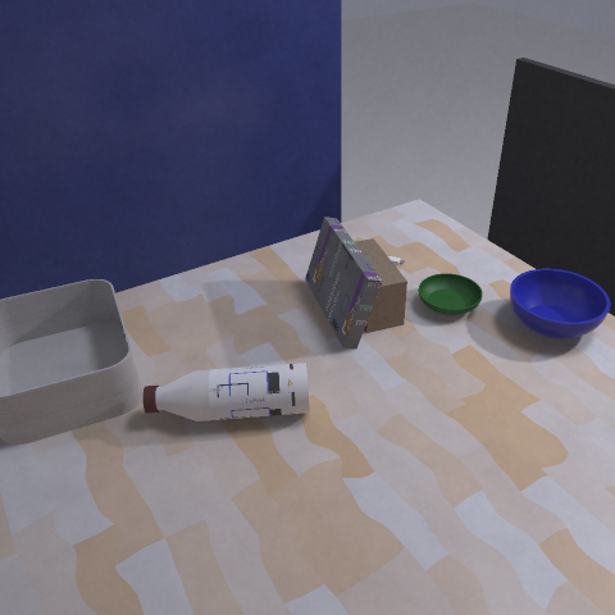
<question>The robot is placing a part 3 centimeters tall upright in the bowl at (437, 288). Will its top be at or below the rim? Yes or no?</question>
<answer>no</answer>
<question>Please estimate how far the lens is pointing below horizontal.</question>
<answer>36 deg</answer>
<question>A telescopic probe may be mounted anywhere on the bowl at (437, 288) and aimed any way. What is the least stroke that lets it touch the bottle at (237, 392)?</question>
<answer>22 centimeters</answer>
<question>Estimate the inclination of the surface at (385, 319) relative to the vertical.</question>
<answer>0 deg</answer>
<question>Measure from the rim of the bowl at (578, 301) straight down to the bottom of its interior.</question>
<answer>4 centimeters</answer>
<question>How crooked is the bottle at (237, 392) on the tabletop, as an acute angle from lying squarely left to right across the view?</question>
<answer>3 deg</answer>
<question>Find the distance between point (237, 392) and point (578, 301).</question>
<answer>49 centimeters</answer>
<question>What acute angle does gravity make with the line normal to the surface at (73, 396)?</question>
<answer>90 deg</answer>
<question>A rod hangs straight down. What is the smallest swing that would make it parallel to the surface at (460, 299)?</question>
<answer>88 deg</answer>
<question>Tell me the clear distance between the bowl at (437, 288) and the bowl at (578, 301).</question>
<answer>4 centimeters</answer>
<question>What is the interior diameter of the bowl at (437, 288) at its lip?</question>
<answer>9 centimeters</answer>
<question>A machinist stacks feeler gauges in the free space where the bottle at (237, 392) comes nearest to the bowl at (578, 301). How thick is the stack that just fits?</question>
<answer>29 centimeters</answer>
